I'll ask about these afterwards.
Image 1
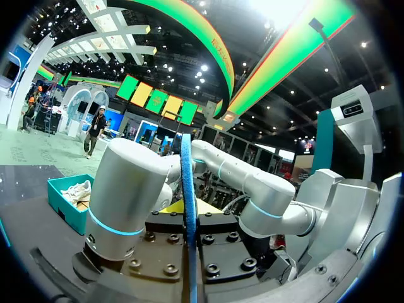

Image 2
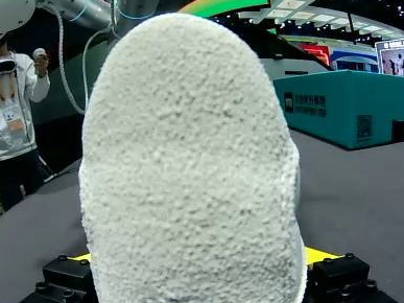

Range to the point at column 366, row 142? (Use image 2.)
32 centimetres.
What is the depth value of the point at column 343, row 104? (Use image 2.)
33 centimetres.
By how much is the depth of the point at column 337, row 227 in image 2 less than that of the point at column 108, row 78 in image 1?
604 centimetres.
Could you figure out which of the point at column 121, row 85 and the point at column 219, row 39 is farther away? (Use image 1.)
The point at column 121, row 85.
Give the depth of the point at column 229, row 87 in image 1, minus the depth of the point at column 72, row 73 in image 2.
262 centimetres.
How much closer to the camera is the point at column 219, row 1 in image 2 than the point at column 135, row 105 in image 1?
157 centimetres.
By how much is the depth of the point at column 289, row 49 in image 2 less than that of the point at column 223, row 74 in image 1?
188 centimetres.
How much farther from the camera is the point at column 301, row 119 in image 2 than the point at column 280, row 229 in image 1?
22 centimetres.
